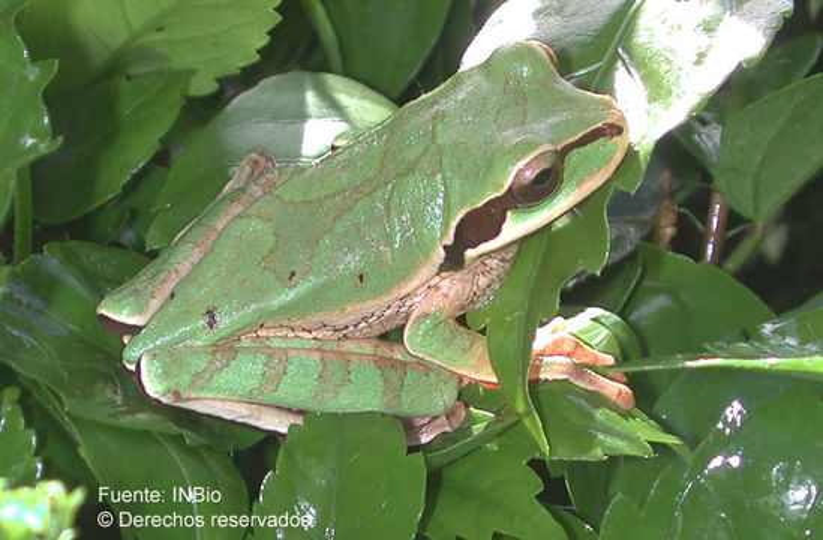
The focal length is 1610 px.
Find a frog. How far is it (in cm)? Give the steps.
Location: (377, 261)
Edges: (143, 387), (624, 126)
Size in the image = sqrt((624 - 143)**2 + (387 - 126)**2) = 547 px
Actual size ~ 6.0 cm
Depth = focal length * actual size / size in the image = 1610 * 6.0 / 547 = 17.7 cm
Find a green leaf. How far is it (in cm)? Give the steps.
Location: (538, 297)
Edges: (502, 390), (610, 183)
Size in the image = sqrt((610 - 502)**2 + (390 - 183)**2) = 233 px
Actual size ~ 2.3 cm
Depth = focal length * actual size / size in the image = 1610 * 2.3 / 233 = 15.9 cm
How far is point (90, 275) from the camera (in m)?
0.183
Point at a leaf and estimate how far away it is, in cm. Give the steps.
Location: (270, 129)
Edges: (156, 201), (360, 84)
Size in the image = sqrt((360 - 156)**2 + (201 - 84)**2) = 235 px
Actual size ~ 2.8 cm
Depth = focal length * actual size / size in the image = 1610 * 2.8 / 235 = 19.2 cm
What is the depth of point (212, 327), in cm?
17.5
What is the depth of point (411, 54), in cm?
20.3
